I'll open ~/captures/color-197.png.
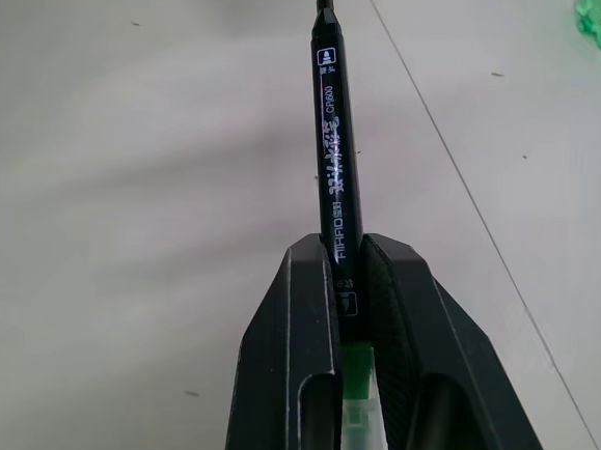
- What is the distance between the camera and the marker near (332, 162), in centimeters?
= 9.8
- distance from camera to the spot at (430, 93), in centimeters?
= 26.2
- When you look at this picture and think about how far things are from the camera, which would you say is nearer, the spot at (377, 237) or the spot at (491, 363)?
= spot at (491, 363)
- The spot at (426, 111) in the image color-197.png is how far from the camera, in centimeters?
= 25.5
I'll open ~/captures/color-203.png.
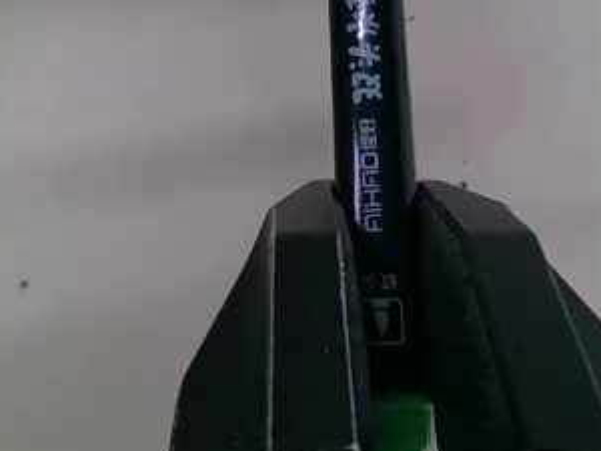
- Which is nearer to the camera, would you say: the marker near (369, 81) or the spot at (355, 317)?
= spot at (355, 317)
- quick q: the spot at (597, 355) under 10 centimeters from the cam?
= yes
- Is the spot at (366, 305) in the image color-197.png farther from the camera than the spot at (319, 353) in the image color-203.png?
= yes
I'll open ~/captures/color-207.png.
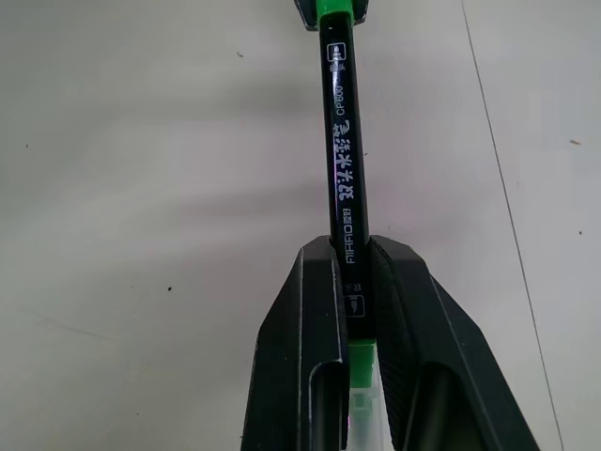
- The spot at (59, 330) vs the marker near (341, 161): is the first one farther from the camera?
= yes
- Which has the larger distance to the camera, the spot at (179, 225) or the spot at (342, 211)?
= spot at (179, 225)
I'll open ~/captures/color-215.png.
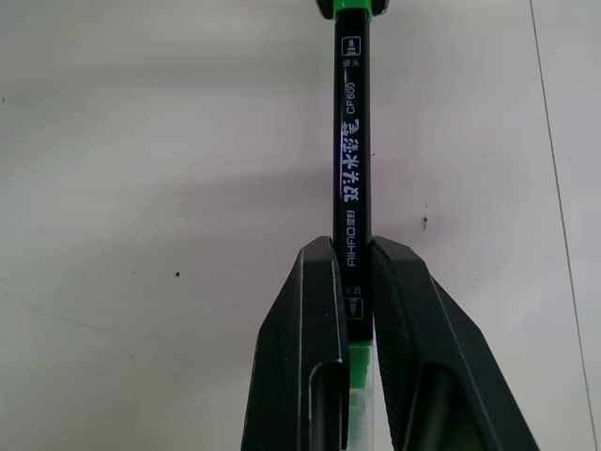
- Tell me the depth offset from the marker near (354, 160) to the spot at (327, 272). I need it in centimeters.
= -2.1
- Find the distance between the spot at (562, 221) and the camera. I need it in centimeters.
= 20.9
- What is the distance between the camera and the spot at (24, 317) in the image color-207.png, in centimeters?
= 15.6
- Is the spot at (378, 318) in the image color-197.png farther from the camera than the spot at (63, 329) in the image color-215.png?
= no
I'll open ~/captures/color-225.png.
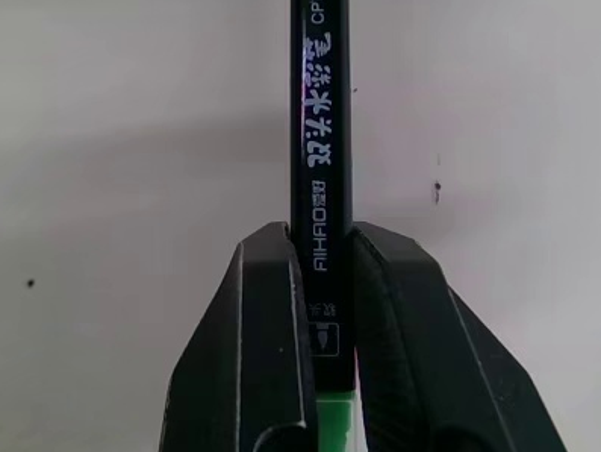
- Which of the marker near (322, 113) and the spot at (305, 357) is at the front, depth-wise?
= spot at (305, 357)
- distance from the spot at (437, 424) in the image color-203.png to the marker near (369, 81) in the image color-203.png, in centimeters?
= 3.9
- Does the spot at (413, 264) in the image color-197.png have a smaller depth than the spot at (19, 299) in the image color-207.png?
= yes
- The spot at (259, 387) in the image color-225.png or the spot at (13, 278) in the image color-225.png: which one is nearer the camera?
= spot at (259, 387) in the image color-225.png
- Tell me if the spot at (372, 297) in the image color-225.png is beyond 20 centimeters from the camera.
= no
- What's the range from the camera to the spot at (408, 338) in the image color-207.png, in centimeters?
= 6.1
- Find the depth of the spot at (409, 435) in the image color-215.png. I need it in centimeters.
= 6.5
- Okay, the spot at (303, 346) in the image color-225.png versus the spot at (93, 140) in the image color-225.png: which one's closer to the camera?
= spot at (303, 346) in the image color-225.png
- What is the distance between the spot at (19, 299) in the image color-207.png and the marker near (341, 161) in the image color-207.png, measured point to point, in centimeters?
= 15.2
